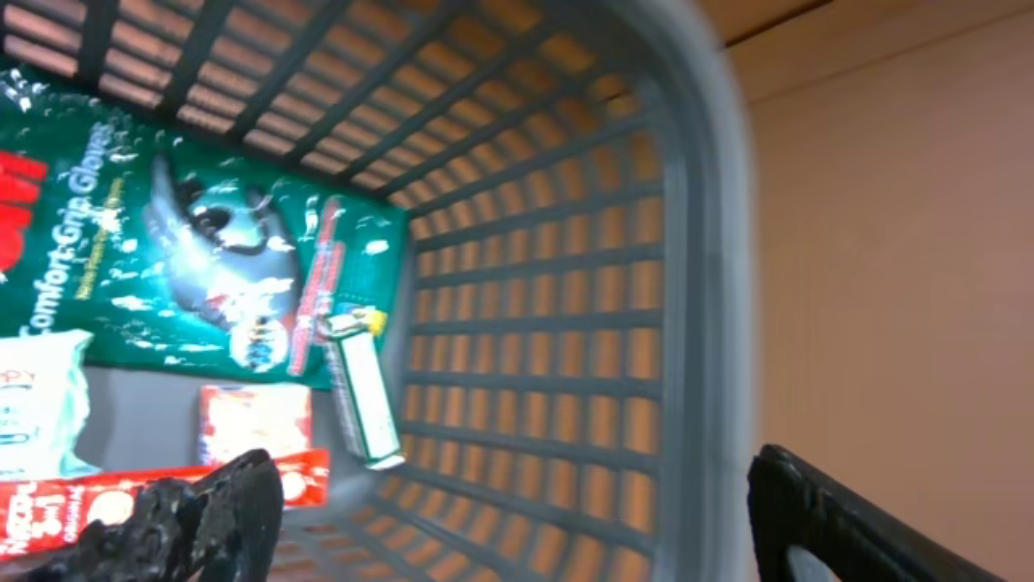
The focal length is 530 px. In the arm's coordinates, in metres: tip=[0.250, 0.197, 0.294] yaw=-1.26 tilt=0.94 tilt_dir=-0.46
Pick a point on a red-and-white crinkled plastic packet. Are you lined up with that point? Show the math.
Red-and-white crinkled plastic packet: at (49, 508)
Where the gripper would land, going straight down: (180, 406)
Offset right in the picture ≈ -0.051 m
Offset up in the picture ≈ -0.042 m
Picture right, in the arm's axes = (cos(yaw), sin(yaw)) = (cos(-1.26), sin(-1.26)) = (0.306, -0.952)
Picture up, in the arm's axes = (-sin(yaw), cos(yaw)) = (0.952, 0.306)
Move = offset right * picture right + offset up * picture up = -0.051 * (0.306, -0.952) + (-0.042) * (0.952, 0.306) = (-0.056, 0.036) m
Target = tip + move = (0.250, 0.197) + (-0.056, 0.036) = (0.194, 0.233) m
Distance to move = sqrt((-0.056)^2 + 0.036^2) = 0.067 m
Lined up (within 0.02 m)? 0.067 >= 0.02, so no
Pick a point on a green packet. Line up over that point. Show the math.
Green packet: at (181, 251)
Where the gripper would land, going straight down: (180, 406)
Offset right in the picture ≈ -0.010 m
Offset up in the picture ≈ 0.086 m
Picture right, in the arm's axes = (cos(yaw), sin(yaw)) = (cos(-1.26), sin(-1.26)) = (0.306, -0.952)
Picture up, in the arm's axes = (-sin(yaw), cos(yaw)) = (0.952, 0.306)
Move = offset right * picture right + offset up * picture up = -0.010 * (0.306, -0.952) + 0.086 * (0.952, 0.306) = (0.079, 0.036) m
Target = tip + move = (0.250, 0.197) + (0.079, 0.036) = (0.329, 0.233) m
Distance to move = sqrt(0.079^2 + 0.036^2) = 0.087 m
Lined up before moving (within 0.02 m)? 0.087 >= 0.02, so no
